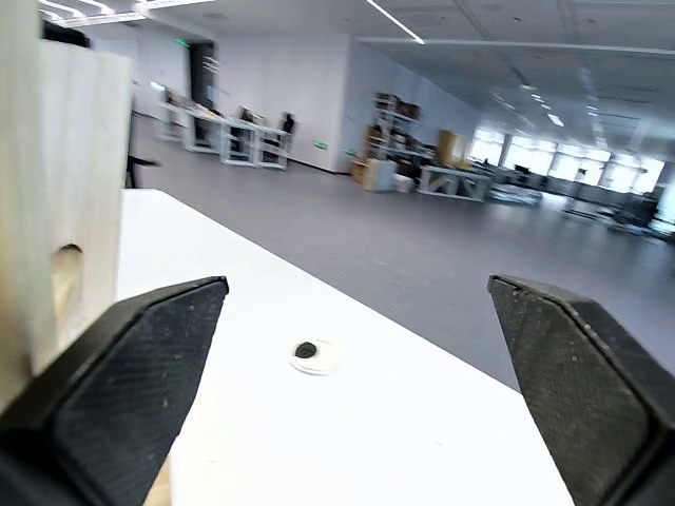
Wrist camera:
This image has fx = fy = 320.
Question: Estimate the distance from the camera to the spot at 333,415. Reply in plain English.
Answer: Roughly 0.281 metres from the viewpoint.

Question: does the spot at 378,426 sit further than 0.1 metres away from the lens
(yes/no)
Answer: Yes

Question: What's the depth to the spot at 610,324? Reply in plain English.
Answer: I'd estimate 0.063 metres.

